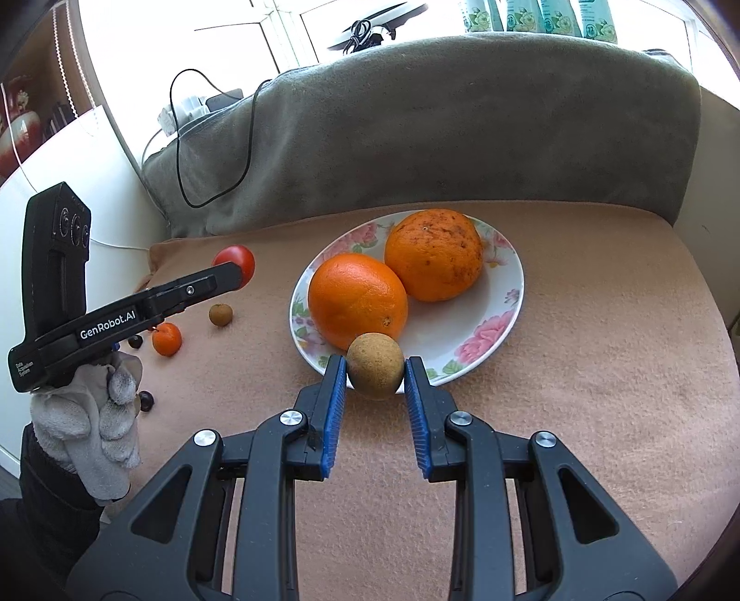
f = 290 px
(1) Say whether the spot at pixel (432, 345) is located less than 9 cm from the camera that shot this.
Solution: No
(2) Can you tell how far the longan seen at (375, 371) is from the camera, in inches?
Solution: 4.4 in
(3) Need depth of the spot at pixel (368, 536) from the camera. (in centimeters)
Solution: 11.3 cm
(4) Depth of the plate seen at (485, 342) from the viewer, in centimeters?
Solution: 15.6 cm
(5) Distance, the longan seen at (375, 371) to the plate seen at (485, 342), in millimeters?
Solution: 79 mm
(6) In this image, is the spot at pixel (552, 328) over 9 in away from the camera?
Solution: No
